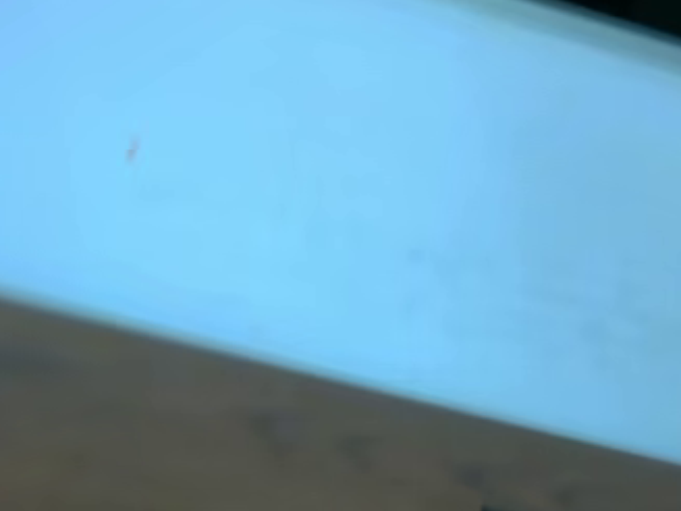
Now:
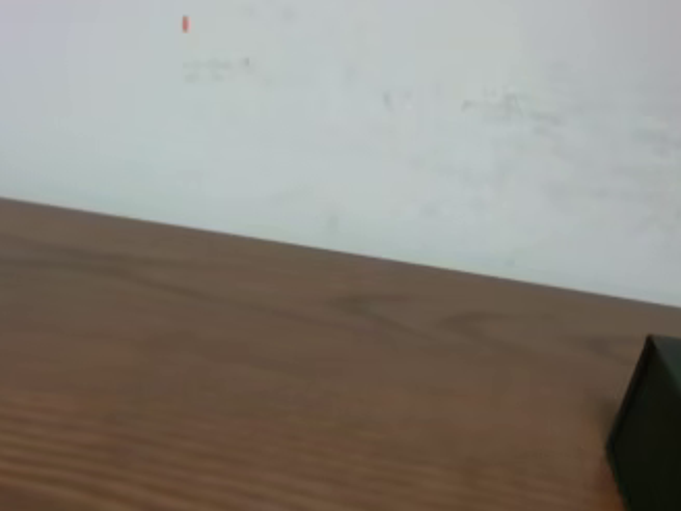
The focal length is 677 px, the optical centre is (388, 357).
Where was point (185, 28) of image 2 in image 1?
[133, 160]
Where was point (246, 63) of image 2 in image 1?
[185, 195]
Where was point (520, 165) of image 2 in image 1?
[423, 304]
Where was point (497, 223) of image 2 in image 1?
[401, 348]
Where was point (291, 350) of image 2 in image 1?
[195, 473]
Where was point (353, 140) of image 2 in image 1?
[278, 268]
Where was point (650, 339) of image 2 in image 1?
out of view
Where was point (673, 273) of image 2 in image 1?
[553, 404]
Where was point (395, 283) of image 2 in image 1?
[303, 400]
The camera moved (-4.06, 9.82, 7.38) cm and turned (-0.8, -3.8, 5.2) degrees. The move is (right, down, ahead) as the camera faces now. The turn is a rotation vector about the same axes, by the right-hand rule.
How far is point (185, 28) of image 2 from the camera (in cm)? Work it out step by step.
In image 1: (133, 160)
Lens distortion: small
Corrected for the turn = (133, 160) rotated by (0.8, 3.8, -5.2) degrees = (165, 176)
Disparity in y = 176 - 28 = 148 px
Pixels from centre = 176 - 357 = -181 px
Depth = (focal length * move down - pixels from centre * move ahead) / disparity = (677 * 9.82 - (-181) * 7.38) / 148 = (6648.14 - (-1335.78)) / 148 = 7983.92 / 148 = 53.9 cm
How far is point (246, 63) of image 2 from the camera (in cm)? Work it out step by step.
In image 1: (185, 195)
Lens distortion: small
Corrected for the turn = (185, 195) rotated by (0.8, 3.8, -5.2) degrees = (218, 205)
Disparity in y = 205 - 63 = 142 px
Pixels from centre = 205 - 357 = -152 px
Depth = (focal length * move down - pixels from centre * move ahead) / disparity = (677 * 9.82 - (-152) * 7.38) / 142 = (6648.14 - (-1121.76)) / 142 = 7769.9 / 142 = 54.7 cm
